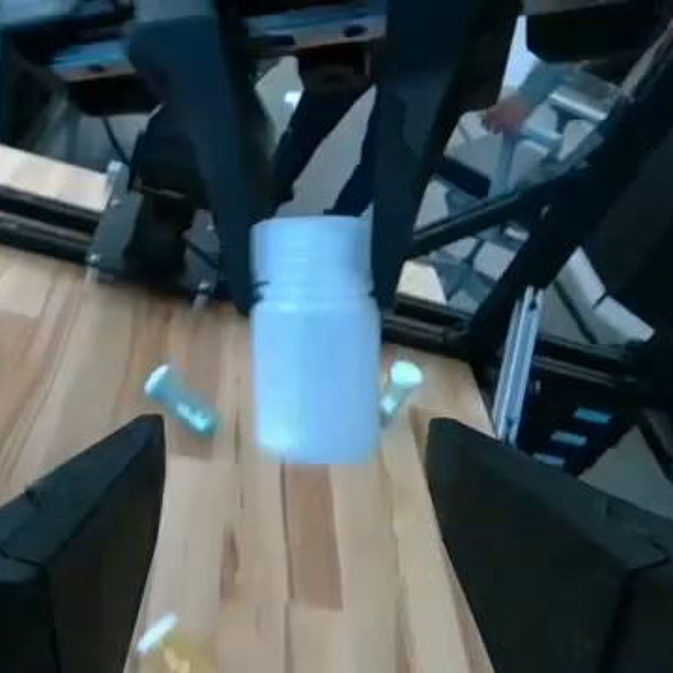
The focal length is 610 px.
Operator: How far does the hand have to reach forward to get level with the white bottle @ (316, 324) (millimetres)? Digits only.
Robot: 46
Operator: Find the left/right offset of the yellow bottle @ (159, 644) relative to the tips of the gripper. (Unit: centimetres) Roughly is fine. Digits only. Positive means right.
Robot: -6
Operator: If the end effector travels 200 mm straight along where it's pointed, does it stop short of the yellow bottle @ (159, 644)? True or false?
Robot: False
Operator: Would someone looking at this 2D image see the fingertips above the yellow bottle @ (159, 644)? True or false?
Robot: True
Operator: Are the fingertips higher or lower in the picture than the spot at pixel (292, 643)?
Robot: Higher
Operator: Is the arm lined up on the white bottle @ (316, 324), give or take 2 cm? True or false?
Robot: True
